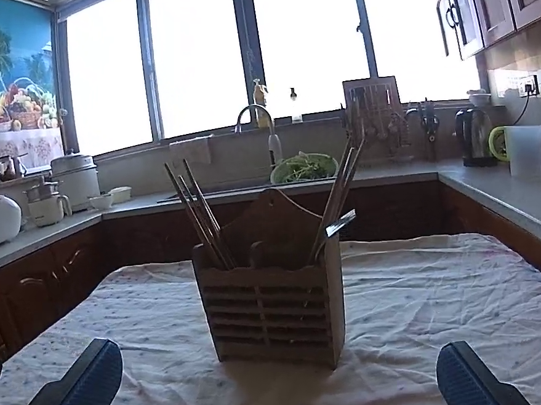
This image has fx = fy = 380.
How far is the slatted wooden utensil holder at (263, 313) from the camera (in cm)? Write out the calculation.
Real size ~ 18.7 cm
Opposite edges: (263, 191), (272, 359)
Size in the image = sqrt((272 - 263)**2 + (359 - 191)**2) = 168 px
Depth = focal length * real size / size in the image = 380 * 18.7 / 168 = 42.3 cm
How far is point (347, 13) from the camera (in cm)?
186.3
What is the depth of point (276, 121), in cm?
196.2
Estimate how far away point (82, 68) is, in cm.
217.8
